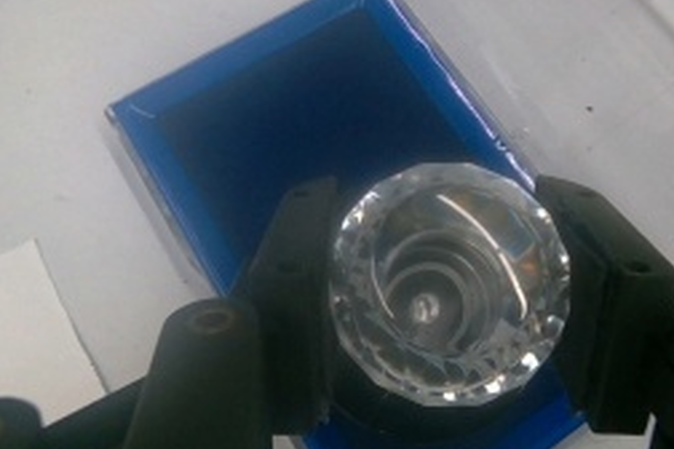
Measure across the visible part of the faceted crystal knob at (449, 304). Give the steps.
Actual size ≈ 3.5 cm
Edges: (449, 164), (449, 404)
Size in pixels = 404 - 164 = 240 px
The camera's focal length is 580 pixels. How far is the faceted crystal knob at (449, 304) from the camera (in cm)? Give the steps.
Depth = focal length * actual size / size in pixels = 580 * 3.5 / 240 = 8.5 cm
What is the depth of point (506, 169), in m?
0.152
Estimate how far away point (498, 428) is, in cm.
13.4
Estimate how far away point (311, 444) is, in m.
0.132
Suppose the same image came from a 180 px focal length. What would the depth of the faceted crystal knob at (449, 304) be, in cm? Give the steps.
Depth = focal length * actual size / size in pixels = 180 * 3.5 / 240 = 2.6 cm
